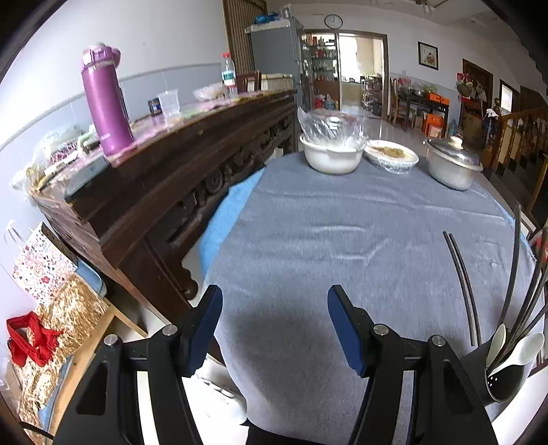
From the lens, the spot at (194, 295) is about 1.4 ft away.
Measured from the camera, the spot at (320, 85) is 11.5 ft away.
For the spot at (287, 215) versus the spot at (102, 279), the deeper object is the spot at (102, 279).
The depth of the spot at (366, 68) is 10.3 ft.
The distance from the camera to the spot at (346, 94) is 12.4 ft.
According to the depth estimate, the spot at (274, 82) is 4.9 ft from the camera.
